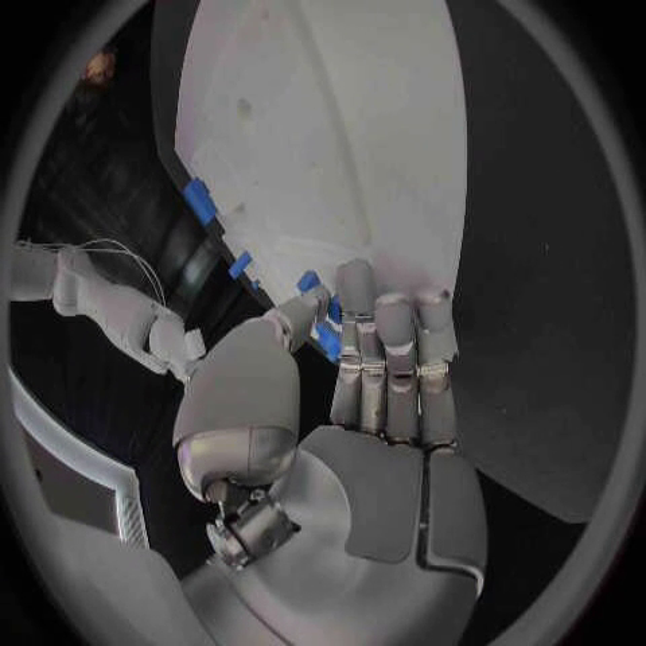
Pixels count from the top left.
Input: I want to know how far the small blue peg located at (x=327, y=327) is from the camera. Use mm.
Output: 237 mm
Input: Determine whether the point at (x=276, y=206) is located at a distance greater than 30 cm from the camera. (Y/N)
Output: N
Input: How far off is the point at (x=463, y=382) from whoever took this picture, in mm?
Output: 129 mm
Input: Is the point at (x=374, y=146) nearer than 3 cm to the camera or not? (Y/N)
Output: N
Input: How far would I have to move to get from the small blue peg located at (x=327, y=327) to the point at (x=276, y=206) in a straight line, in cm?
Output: 14.0 cm
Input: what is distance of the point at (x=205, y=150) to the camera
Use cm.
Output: 14.0 cm
